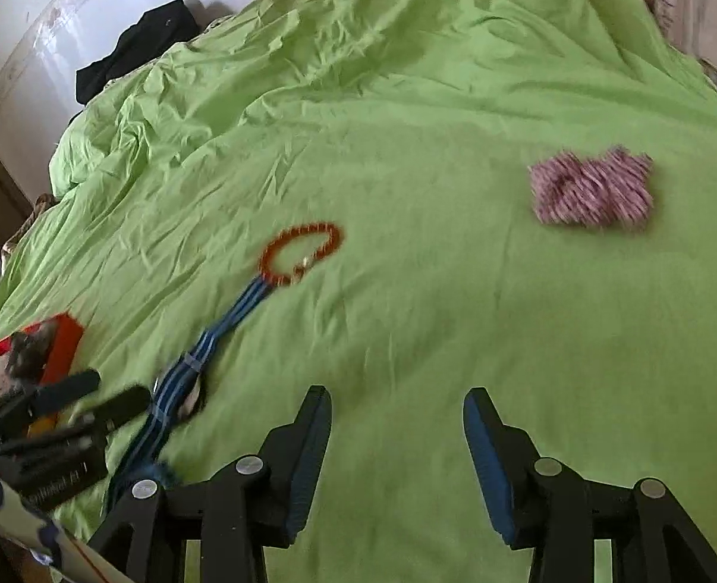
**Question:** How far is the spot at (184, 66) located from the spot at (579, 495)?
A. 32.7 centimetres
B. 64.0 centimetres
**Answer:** B

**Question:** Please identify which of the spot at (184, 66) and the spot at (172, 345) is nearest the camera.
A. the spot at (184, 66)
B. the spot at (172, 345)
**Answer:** B

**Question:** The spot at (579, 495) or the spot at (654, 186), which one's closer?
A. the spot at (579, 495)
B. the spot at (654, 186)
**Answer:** A

